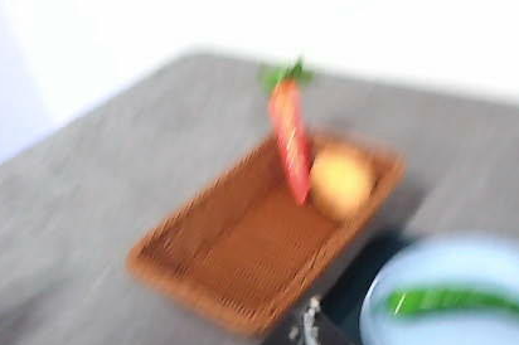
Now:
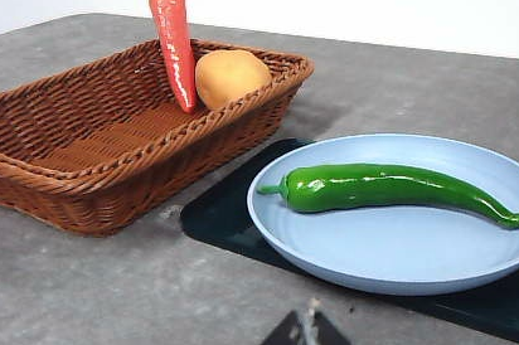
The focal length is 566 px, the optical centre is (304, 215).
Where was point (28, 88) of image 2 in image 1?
[192, 206]
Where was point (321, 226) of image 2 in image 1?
[415, 333]
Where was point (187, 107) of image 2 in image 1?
[300, 202]
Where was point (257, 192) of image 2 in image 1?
[370, 304]
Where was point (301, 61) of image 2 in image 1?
[393, 167]
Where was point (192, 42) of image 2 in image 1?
[302, 143]
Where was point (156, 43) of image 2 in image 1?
[274, 142]
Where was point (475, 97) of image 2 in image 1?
out of view
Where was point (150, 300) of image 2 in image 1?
out of view
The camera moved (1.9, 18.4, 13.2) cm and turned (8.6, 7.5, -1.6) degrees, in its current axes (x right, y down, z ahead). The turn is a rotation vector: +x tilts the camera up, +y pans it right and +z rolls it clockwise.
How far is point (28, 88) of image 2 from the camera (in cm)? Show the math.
In image 1: (192, 206)
Lens distortion: small
With the camera's turn undone = (192, 206) rotated by (-8.6, -7.5, 1.6) degrees = (110, 288)
Disparity in y = 288 − 88 = 200 px
Pixels from centre = 288 − 215 = 73 px
Depth = (focal length × move down − pixels from centre × move ahead) ÷ disparity = (566 × 18.4 − 73 × 13.2) ÷ 200 = (10414.4 − 963.6) ÷ 200 = 9450.8 ÷ 200 = 47.3 cm
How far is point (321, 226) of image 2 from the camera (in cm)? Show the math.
In image 1: (415, 333)
Lens distortion: small
With the camera's turn undone = (415, 333) rotated by (-8.6, -7.5, 1.6) degrees = (338, 425)
Disparity in y = 425 − 226 = 199 px
Pixels from centre = 425 − 215 = 210 px
Depth = (focal length × move down − pixels from centre × move ahead) ÷ disparity = (566 × 18.4 − 210 × 13.2) ÷ 199 = (10414.4 − 2772) ÷ 199 = 7642.4 ÷ 199 = 38.4 cm
